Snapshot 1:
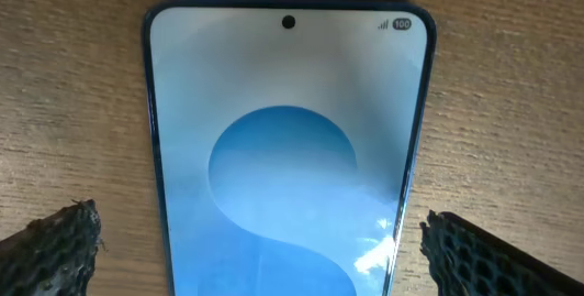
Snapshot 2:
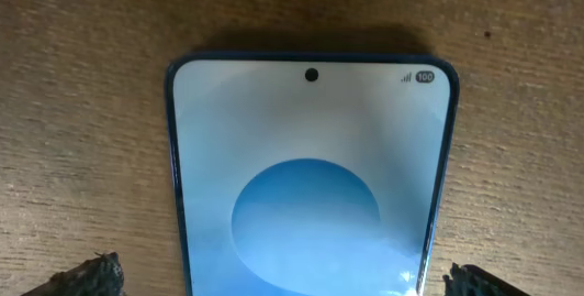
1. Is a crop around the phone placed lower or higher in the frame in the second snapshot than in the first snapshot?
Lower
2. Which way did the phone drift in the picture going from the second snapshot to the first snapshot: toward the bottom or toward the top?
Toward the top
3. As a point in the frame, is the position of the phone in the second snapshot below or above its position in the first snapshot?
Below
